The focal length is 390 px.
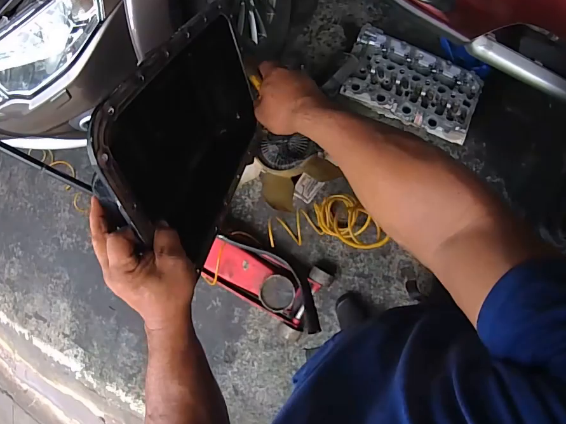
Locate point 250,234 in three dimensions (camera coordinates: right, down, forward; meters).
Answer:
(-0.122, 0.086, 1.481)

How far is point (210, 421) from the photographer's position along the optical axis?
0.382 meters

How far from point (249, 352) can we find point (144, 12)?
4.139ft

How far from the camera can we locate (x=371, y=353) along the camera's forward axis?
372 millimetres

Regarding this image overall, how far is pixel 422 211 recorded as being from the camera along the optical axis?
32.0cm

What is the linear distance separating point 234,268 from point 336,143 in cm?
104.0

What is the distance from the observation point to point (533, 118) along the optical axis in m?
1.280

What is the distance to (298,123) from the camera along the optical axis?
440mm

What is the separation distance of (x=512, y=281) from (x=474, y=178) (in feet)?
0.352

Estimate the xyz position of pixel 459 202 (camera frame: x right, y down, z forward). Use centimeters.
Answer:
(14.5, -0.8, 29.6)

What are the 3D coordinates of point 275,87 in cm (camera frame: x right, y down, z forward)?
(-0.7, -14.9, 45.2)

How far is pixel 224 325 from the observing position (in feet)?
4.953

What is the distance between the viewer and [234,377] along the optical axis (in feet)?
4.855

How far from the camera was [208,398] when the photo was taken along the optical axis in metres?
0.388

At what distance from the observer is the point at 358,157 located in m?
0.381
